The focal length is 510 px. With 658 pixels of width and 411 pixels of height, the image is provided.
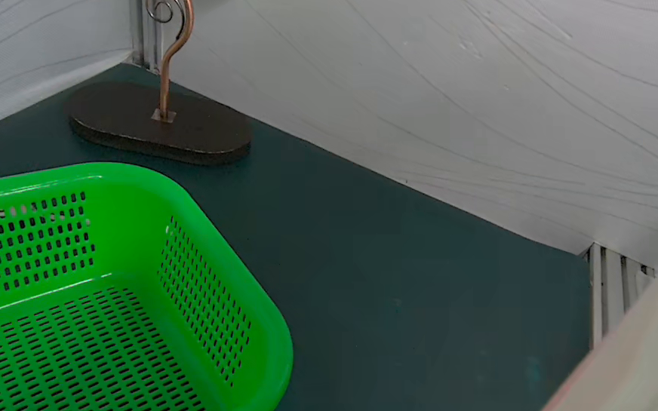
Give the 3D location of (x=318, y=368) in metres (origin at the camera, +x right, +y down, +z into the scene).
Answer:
(-0.008, 0.138, 0.448)

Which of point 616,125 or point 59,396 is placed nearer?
point 59,396

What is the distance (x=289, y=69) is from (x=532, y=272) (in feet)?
1.400

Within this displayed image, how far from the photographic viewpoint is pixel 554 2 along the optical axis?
584mm

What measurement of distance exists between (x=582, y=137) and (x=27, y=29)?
68.6 cm

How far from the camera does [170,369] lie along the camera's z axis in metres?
0.416

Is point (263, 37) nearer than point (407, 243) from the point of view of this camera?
No

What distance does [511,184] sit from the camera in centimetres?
69.2

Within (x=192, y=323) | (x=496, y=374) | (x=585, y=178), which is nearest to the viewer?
(x=192, y=323)

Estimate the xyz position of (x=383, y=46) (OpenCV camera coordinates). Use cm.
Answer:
(7.4, -19.3, 68.8)

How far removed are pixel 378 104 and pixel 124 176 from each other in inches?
15.03

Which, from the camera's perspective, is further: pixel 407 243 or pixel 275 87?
pixel 275 87

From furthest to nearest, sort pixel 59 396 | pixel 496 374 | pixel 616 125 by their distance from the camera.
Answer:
pixel 616 125 > pixel 496 374 > pixel 59 396

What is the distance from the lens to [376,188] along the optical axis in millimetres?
680

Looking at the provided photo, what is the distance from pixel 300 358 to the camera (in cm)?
45.4

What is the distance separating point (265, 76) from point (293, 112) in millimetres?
61

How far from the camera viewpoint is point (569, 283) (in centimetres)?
61.6

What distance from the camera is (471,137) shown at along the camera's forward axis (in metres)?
0.689

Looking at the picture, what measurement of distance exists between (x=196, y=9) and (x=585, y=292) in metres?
0.645

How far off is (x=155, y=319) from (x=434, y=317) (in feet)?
0.898

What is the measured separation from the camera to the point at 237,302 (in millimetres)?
379

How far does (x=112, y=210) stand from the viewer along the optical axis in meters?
0.454

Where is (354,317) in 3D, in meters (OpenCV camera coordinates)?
(0.026, 0.107, 0.502)
